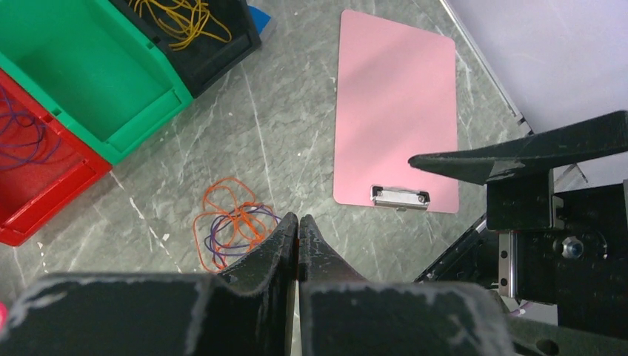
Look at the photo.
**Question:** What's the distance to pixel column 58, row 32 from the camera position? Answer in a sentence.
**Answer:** Pixel column 58, row 32 appears at a camera distance of 37.8 centimetres.

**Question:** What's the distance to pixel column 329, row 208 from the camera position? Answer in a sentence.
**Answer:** Pixel column 329, row 208 appears at a camera distance of 45.5 centimetres.

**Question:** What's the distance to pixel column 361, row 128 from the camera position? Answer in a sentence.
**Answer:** Pixel column 361, row 128 appears at a camera distance of 48.6 centimetres.

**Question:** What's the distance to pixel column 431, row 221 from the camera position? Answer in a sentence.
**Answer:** Pixel column 431, row 221 appears at a camera distance of 50.0 centimetres.

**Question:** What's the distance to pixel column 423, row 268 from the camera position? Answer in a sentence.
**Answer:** Pixel column 423, row 268 appears at a camera distance of 48.4 centimetres.

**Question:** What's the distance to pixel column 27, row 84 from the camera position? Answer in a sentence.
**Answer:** Pixel column 27, row 84 appears at a camera distance of 30.2 centimetres.

